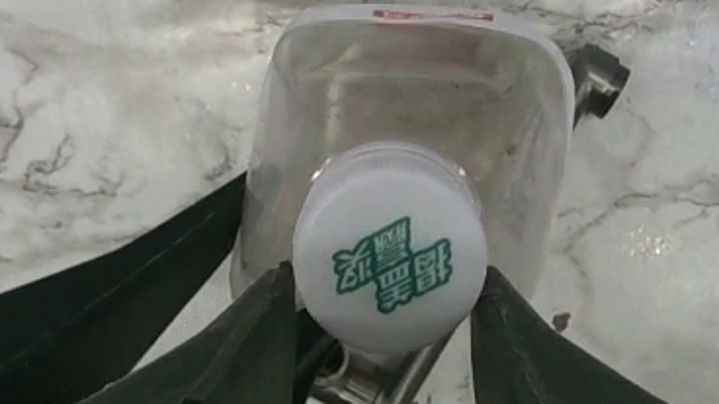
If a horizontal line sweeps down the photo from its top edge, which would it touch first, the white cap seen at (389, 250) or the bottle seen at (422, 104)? The bottle
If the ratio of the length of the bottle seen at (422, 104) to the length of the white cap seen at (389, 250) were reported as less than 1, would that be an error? Yes
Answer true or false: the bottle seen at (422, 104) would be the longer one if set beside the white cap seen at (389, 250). True
